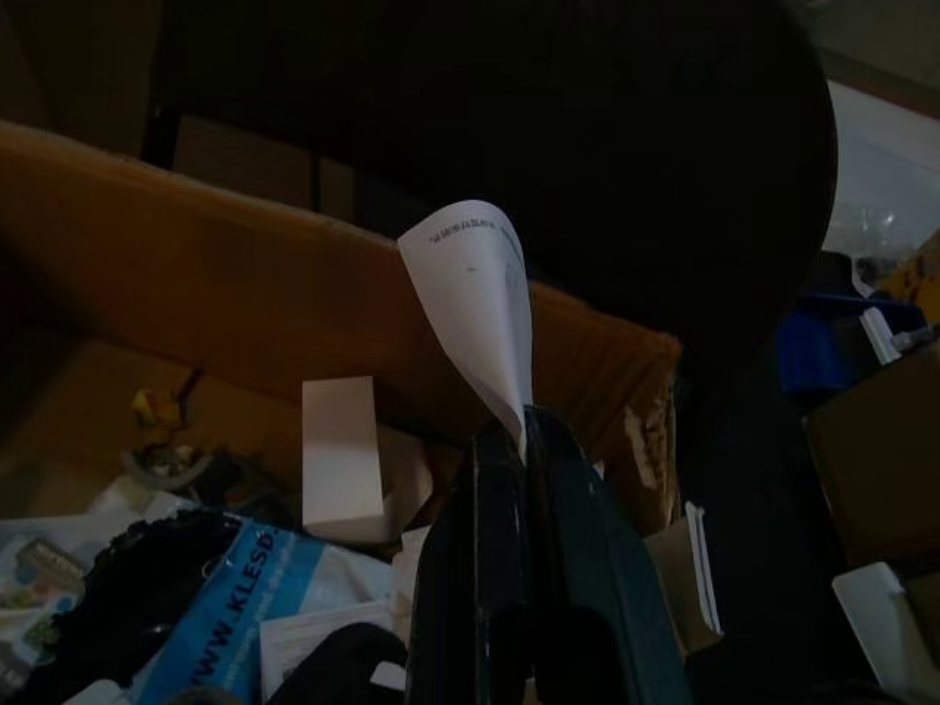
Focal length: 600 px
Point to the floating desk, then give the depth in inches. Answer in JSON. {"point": null, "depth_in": null}
Not the length, the width: how wide is the curled white paper slip? Measure in inches. Answer in JSON. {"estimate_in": 0.6}
